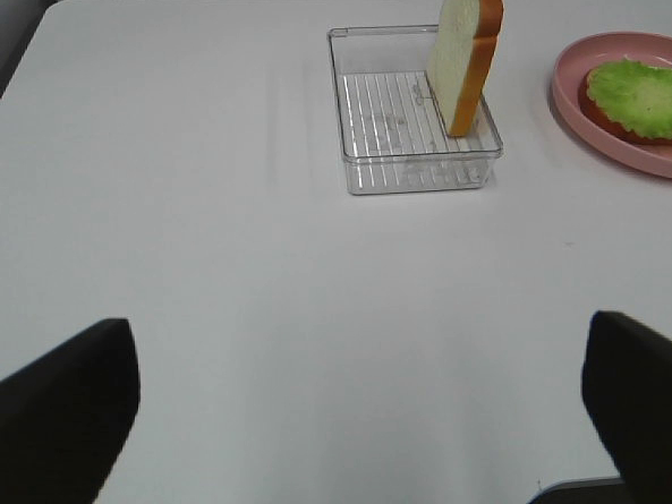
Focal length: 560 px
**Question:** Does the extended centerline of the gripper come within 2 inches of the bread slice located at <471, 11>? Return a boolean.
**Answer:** False

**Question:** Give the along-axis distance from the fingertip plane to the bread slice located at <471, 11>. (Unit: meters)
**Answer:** 0.382

